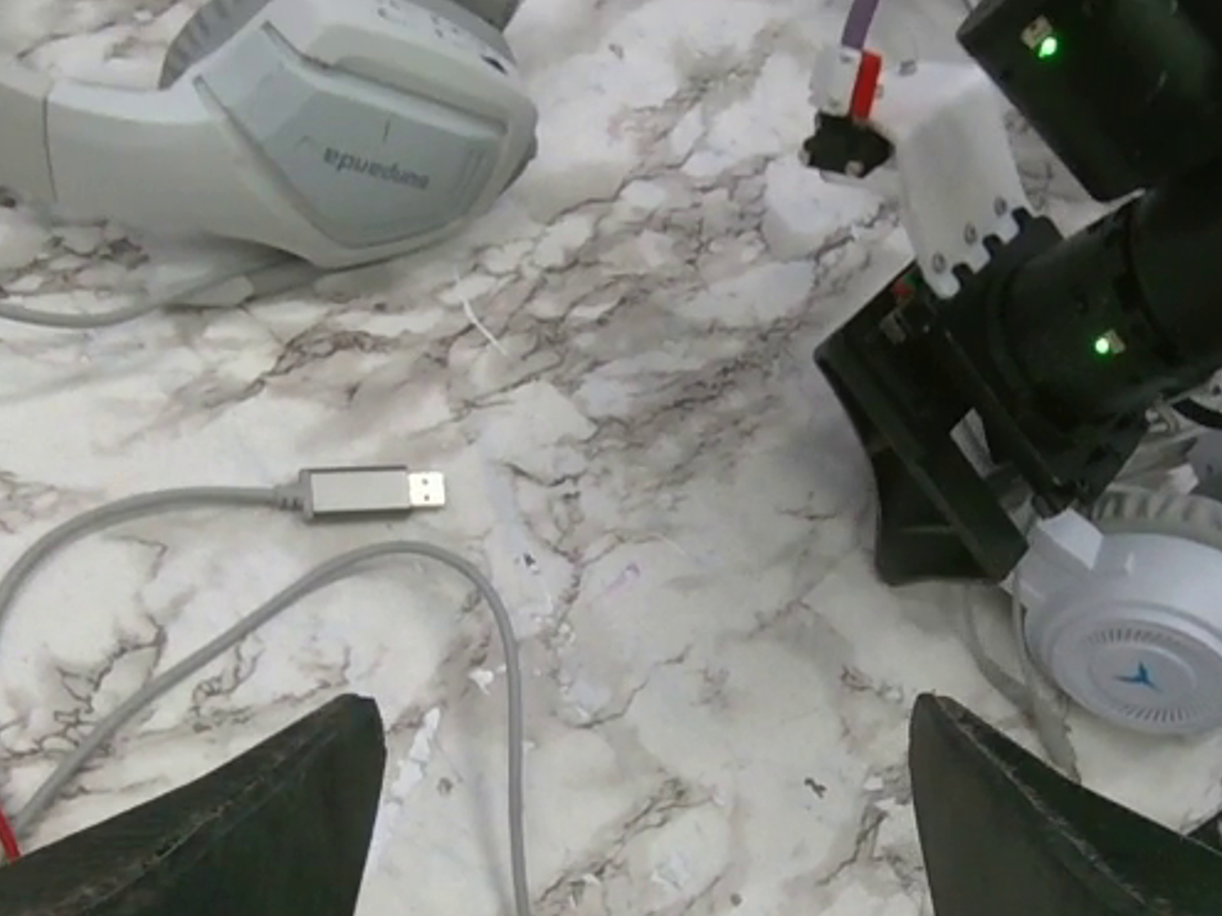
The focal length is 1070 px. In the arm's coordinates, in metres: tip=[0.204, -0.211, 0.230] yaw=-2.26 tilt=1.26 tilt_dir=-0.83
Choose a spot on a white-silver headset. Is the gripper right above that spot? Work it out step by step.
White-silver headset: at (327, 137)
Spot straight below the gripper: (394, 870)
Error right in the image ≈ -0.052 m
Error up in the image ≈ 0.202 m
Image right, in the arm's axes = (cos(yaw), sin(yaw)) = (cos(-2.26), sin(-2.26)) = (-0.636, -0.772)
Image up, in the arm's axes = (-sin(yaw), cos(yaw)) = (0.772, -0.636)
Move = error right × image right + error up × image up = -0.052 × (-0.636, -0.772) + 0.202 × (0.772, -0.636) = (0.189, -0.088) m
New position = tip + move = (0.204, -0.211) + (0.189, -0.088) = (0.393, -0.299) m
Distance to move = √(0.189² + (-0.088)²) = 0.208 m
Lined up (within 0.02 m)? 0.208 ≥ 0.02, so no
